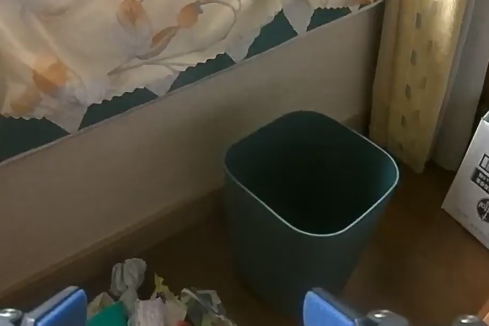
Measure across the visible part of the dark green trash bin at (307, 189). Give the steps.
Real size ≈ 32.6 cm
Edges: (251, 288), (335, 121)
Size in pixels = √((335 - 251)² + (288 - 121)²) = 187 px
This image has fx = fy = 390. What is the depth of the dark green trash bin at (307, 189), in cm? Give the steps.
Depth = focal length × real size / size in pixels = 390 × 32.6 / 187 = 68.0 cm
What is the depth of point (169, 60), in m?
0.576
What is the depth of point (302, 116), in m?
0.645
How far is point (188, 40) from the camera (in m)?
0.573
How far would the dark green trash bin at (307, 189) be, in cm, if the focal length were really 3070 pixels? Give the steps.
Depth = focal length × real size / size in pixels = 3070 × 32.6 / 187 = 535.2 cm
